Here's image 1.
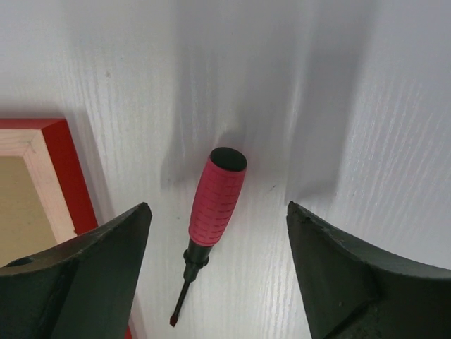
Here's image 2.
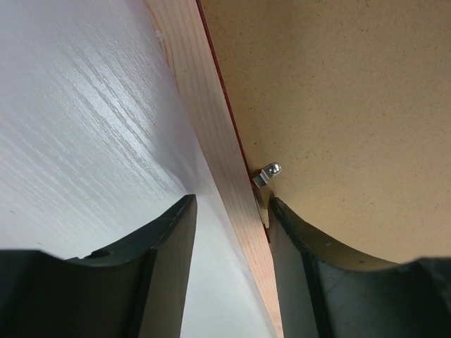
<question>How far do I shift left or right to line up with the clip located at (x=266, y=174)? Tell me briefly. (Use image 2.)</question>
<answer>Probably 1.7 cm right.</answer>
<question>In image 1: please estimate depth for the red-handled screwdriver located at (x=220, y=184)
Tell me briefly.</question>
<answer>Roughly 13.3 cm.</answer>
